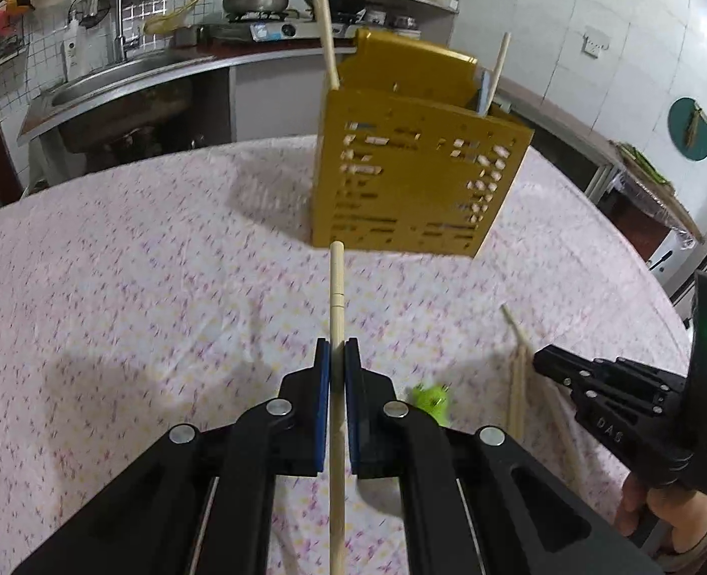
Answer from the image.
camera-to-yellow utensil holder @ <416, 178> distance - 206 millimeters
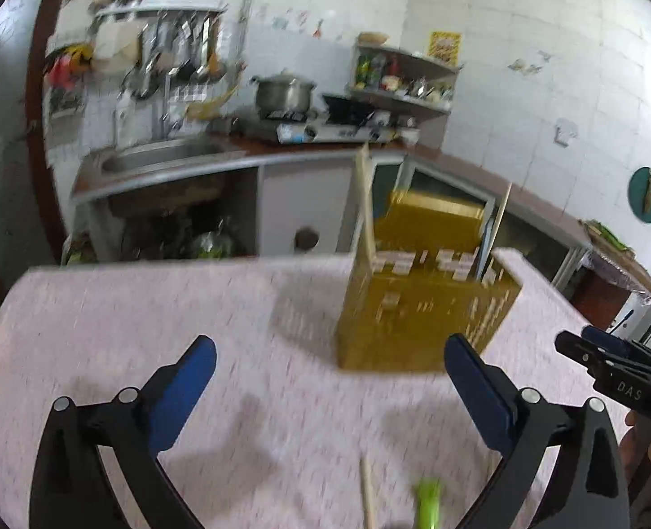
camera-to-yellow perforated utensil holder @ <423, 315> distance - 221 millimeters
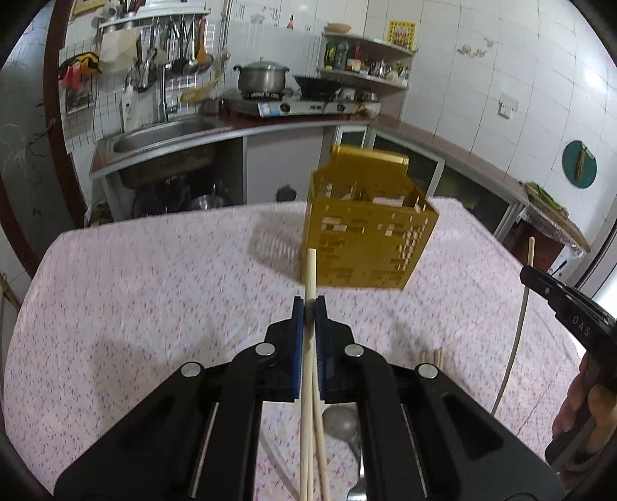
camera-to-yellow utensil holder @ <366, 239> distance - 267 millimeters
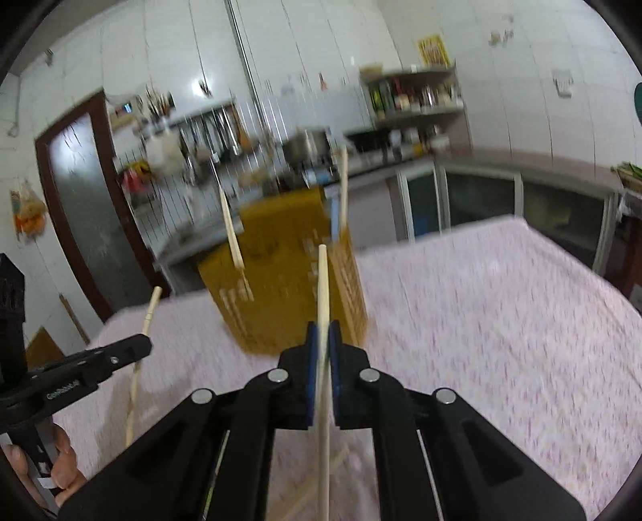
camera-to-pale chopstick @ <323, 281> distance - 146 millimeters
